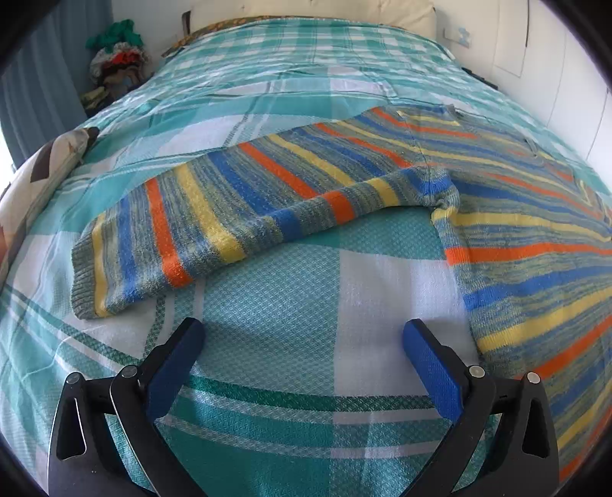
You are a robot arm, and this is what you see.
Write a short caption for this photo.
Striped knit top on a bed
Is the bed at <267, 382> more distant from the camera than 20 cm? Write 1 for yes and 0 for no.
0
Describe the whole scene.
A striped knitted garment in blue, yellow, orange and grey-green lies on a bed with a teal and white checked cover, with one sleeve stretched out to the left. Two dark gripper fingers with blue pads reach in from the bottom. Behind are a pale headboard, a blue-grey curtain and a pile of clothes.
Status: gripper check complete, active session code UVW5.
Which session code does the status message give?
UVW5
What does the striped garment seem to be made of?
It seems to be made of knitted yarn.
